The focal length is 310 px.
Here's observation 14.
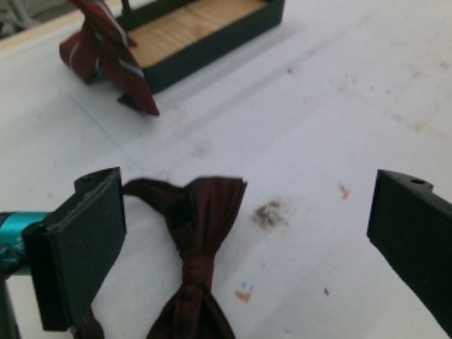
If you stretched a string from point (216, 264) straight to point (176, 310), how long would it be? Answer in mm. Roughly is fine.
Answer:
The distance is about 34 mm.
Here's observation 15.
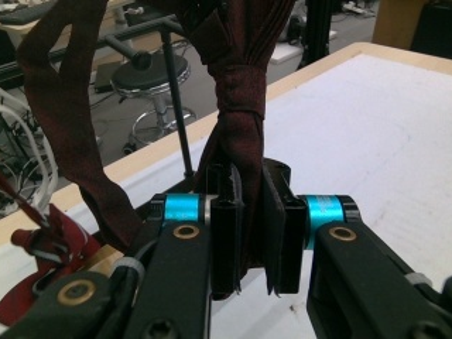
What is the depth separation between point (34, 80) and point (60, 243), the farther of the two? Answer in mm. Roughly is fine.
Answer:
It's 116 mm deeper.
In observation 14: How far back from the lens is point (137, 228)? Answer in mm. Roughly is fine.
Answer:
About 195 mm.
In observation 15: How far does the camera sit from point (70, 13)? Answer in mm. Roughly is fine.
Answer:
That's 90 mm.
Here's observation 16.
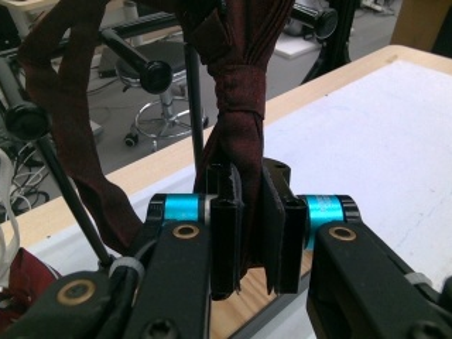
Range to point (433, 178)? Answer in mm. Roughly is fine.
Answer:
Roughly 324 mm from the viewpoint.
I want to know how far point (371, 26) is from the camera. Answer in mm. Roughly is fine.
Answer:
2617 mm from the camera.
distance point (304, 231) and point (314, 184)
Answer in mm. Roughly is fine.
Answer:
They're about 252 mm apart.
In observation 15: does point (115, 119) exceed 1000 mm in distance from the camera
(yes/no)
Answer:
Yes.
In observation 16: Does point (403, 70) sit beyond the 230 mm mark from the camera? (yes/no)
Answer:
Yes.
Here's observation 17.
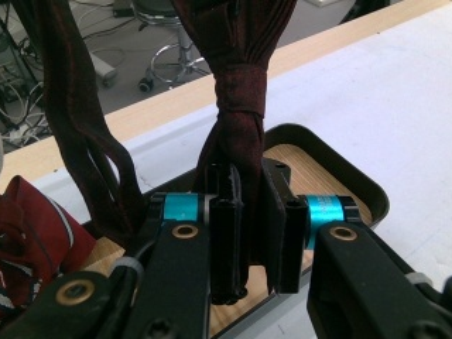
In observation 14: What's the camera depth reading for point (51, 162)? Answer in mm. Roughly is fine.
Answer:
Close to 227 mm.
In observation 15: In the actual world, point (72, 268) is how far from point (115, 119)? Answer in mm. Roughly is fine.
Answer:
That's roughly 1668 mm.
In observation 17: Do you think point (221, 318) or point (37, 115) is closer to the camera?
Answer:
Point (221, 318) is nearer the lens.
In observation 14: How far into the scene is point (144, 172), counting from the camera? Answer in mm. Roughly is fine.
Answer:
I'd estimate 221 mm.
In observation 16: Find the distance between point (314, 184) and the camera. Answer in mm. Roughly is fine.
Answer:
It's roughly 322 mm from the lens.
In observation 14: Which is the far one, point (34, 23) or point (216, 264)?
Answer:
I think point (34, 23).
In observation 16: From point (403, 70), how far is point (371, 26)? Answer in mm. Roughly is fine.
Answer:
Looks like 2536 mm.
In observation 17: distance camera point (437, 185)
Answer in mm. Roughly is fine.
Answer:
Approximately 237 mm.
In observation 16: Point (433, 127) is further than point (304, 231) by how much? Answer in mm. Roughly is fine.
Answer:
Close to 308 mm.
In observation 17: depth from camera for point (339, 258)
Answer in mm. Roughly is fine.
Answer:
Depth: 64 mm.
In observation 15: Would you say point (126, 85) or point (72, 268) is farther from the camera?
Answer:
Point (126, 85) is more distant.
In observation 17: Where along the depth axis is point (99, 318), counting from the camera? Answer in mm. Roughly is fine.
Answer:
Approximately 50 mm.
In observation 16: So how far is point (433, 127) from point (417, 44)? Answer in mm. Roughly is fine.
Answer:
It's about 1980 mm.
